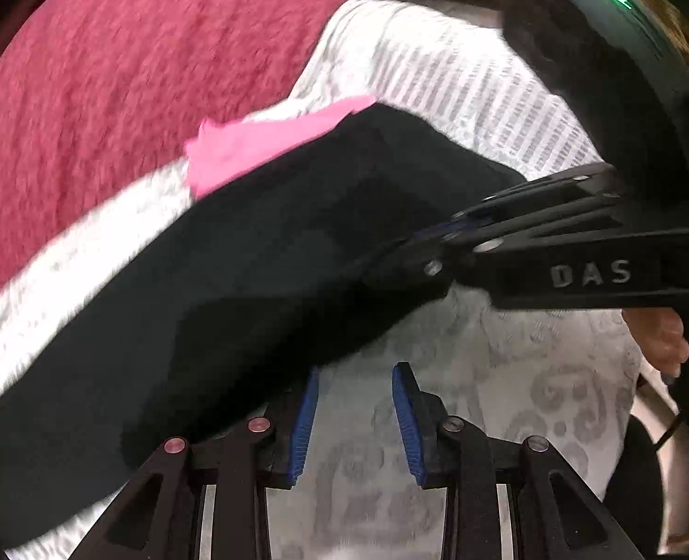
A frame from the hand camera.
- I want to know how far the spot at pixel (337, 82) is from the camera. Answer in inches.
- Around 15.7 in.
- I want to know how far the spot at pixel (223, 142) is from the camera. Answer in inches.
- Around 12.3 in.
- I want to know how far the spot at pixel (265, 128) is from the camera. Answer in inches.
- Around 13.6 in.
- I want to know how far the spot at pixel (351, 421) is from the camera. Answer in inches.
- Around 5.6 in.
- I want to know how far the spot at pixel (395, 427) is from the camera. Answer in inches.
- Around 5.5 in.
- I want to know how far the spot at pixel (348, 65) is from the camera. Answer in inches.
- Around 14.6 in.
